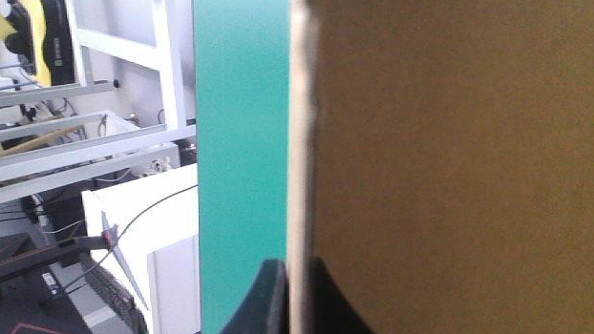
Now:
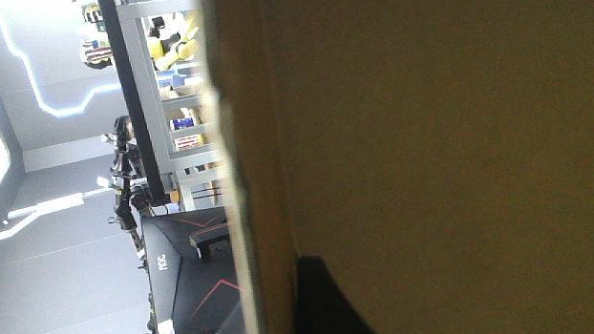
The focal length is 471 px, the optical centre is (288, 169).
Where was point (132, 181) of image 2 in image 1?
out of view
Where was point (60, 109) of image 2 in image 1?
out of view
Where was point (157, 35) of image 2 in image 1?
out of view
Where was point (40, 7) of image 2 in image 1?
out of view
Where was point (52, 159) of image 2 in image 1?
out of view
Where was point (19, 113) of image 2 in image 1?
out of view
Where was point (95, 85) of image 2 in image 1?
out of view
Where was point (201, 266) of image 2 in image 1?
out of view
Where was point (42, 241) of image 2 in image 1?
out of view
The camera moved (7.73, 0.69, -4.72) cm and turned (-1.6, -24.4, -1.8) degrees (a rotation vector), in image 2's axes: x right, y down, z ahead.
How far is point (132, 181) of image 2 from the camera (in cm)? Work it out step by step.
Match in image 1: out of view, so can't triangulate
Estimated depth: about 215.6 cm
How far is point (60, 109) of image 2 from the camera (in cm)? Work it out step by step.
Match in image 1: out of view, so can't triangulate
Estimated depth: about 445.1 cm
